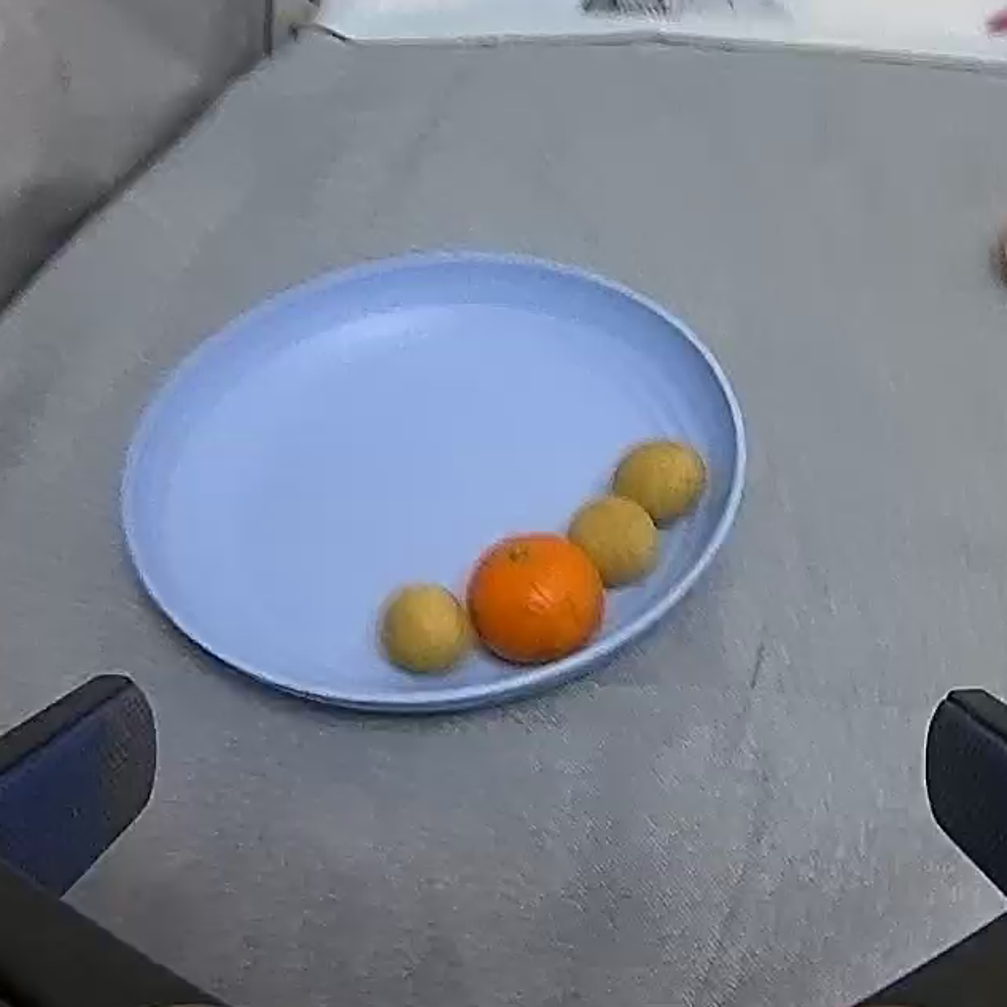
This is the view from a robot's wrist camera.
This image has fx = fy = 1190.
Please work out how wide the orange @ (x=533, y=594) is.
3.8 cm.
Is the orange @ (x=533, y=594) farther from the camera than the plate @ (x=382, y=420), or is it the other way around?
The plate.
